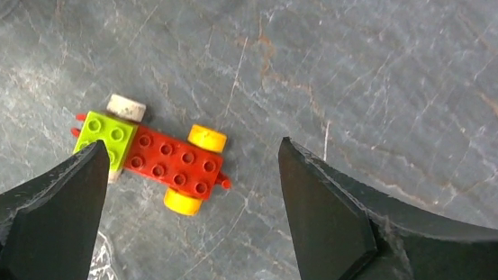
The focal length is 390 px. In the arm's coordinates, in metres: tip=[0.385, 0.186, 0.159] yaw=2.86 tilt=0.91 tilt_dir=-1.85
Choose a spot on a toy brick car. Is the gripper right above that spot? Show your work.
Toy brick car: pixel (164, 158)
Spot straight below the gripper: (196, 134)
Gap right in the image ≈ -0.022 m
Gap up in the image ≈ -0.018 m
Image right, in the arm's axes = (cos(yaw), sin(yaw)) = (cos(2.86), sin(2.86)) = (-0.961, 0.278)
Image up, in the arm's axes = (-sin(yaw), cos(yaw)) = (-0.278, -0.961)
Move = gap right * image right + gap up * image up = -0.022 * (-0.961, 0.278) + (-0.018) * (-0.278, -0.961) = (0.026, 0.011) m
New position = tip + move = (0.385, 0.186) + (0.026, 0.011) = (0.411, 0.197) m
Distance to move = sqrt(0.026^2 + 0.011^2) = 0.028 m
Lined up (within 0.02 m)? 0.028 >= 0.02, so no
